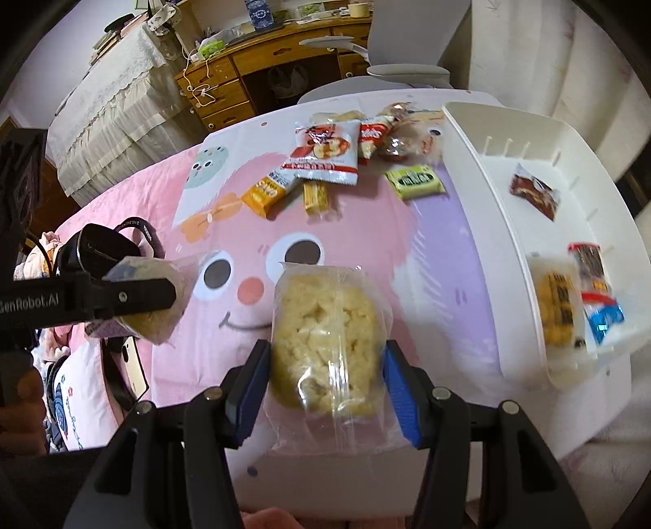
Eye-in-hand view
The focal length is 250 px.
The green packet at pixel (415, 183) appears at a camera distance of 0.260 m.
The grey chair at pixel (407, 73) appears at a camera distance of 0.396 m.
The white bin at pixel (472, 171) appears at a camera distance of 0.195 m.
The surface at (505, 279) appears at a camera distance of 0.169 m.
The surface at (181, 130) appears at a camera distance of 1.061 m.
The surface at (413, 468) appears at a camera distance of 0.171 m.
